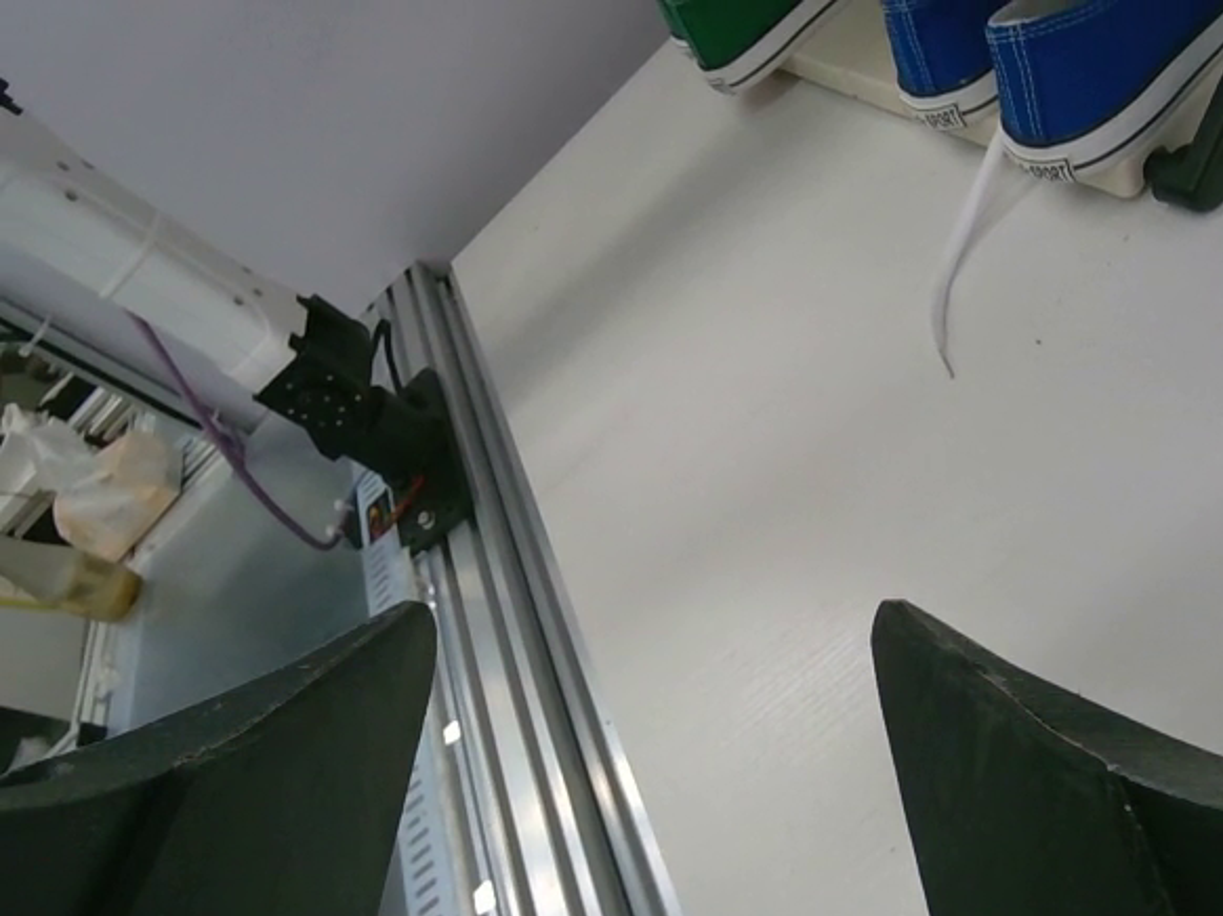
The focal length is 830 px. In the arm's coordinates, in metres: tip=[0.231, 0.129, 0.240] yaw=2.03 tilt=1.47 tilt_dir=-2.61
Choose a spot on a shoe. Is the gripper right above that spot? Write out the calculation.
Shoe: pixel (1095, 74)
Going straight down, the gripper lands at: (996, 840)
Offset right in the image ≈ 0.125 m
Offset up in the image ≈ 0.283 m
Image right, in the arm's axes = (cos(yaw), sin(yaw)) = (cos(2.03), sin(2.03)) = (-0.443, 0.896)
Image up, in the arm's axes = (-sin(yaw), cos(yaw)) = (-0.896, -0.443)
Move = offset right × image right + offset up × image up = 0.125 × (-0.443, 0.896) + 0.283 × (-0.896, -0.443) = (-0.309, -0.013) m
Target = tip + move = (0.231, 0.129) + (-0.309, -0.013) = (-0.078, 0.116) m
Length of the move = √((-0.309)² + (-0.013)²) = 0.309 m
Lined up (within 0.02 m)? 0.309 ≥ 0.02, so no
